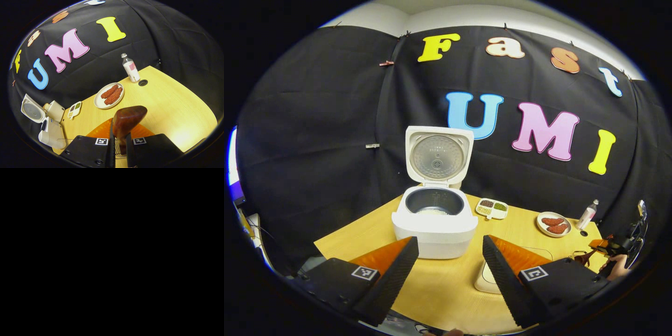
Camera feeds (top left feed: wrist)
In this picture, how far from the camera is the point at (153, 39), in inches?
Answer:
That's 20.5 inches.
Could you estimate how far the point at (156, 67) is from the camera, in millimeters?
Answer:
The point at (156, 67) sits about 662 millimeters away.
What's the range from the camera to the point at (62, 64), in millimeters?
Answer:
Depth: 503 millimeters.
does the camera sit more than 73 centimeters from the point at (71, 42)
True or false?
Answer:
False
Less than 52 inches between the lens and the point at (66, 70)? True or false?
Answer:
True
